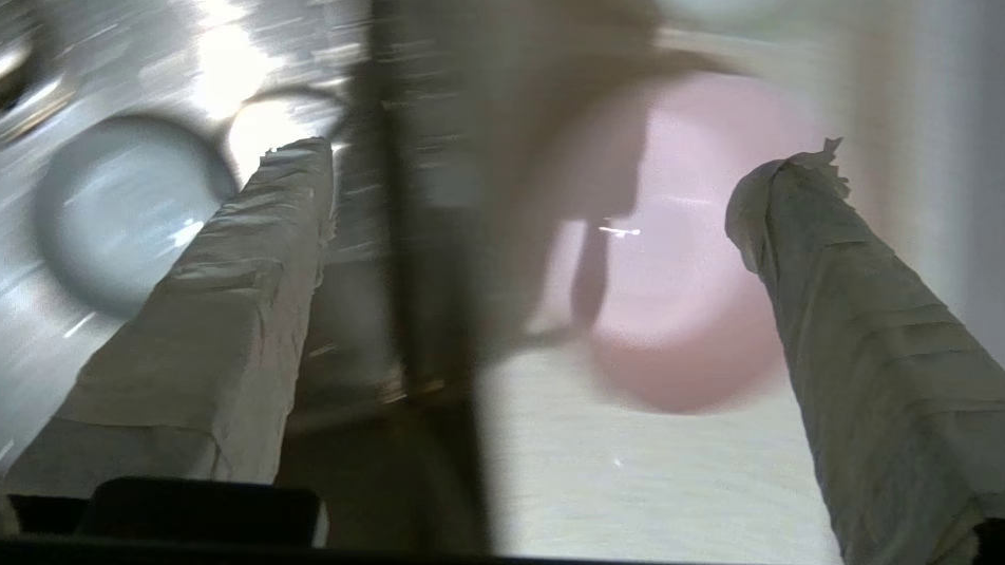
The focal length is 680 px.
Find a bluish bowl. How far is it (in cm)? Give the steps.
Location: (118, 211)
Edges: (58, 279), (181, 127)
Size in pixels = √((181 − 58)² + (279 − 127)²) = 196 px
True size ≈ 12.3 cm
Distance = focal length × true size ÷ size in pixels = 680 × 12.3 ÷ 196 = 42.7 cm
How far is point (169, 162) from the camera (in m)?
0.427
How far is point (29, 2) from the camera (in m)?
0.402
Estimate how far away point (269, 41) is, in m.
0.434
